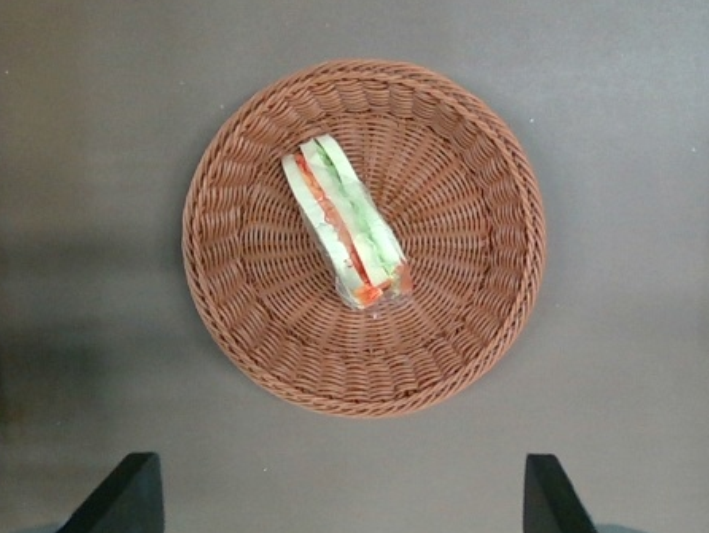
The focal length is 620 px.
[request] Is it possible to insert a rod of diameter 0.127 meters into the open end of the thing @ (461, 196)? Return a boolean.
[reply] true
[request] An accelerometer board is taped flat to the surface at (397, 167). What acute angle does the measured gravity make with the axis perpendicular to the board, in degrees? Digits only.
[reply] 5
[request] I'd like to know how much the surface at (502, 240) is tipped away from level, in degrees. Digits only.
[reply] 58
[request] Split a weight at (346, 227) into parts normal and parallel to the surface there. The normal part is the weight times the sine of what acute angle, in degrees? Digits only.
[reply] 50
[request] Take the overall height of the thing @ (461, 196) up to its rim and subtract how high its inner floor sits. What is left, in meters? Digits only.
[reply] 0.042
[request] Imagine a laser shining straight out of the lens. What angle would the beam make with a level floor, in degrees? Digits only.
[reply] 78
